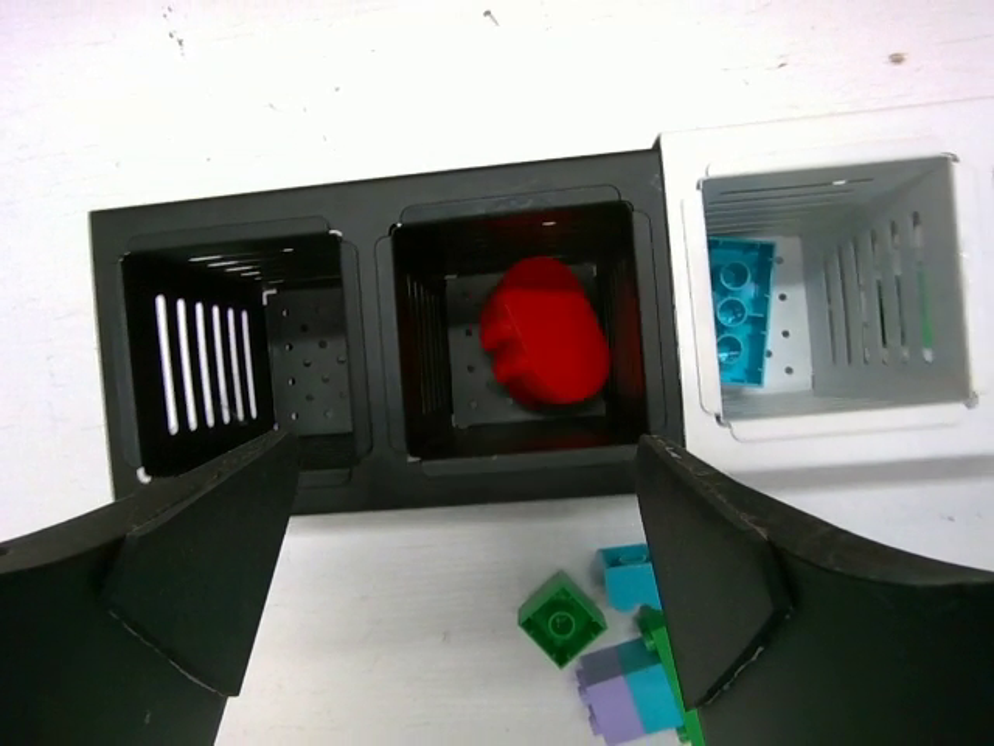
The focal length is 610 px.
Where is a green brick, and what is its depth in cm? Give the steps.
Location: (561, 617)
Opposite edges: (536, 593), (586, 646)
Span in the image = √((586 - 536)² + (646 - 593)²) = 73 px
Physical span ≈ 3.5 cm
Distance = focal length · physical span / span in the image = 610 · 3.5 / 73 = 29.2 cm
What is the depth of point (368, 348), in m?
0.194
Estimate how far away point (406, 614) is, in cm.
32.9
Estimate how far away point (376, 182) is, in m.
0.194
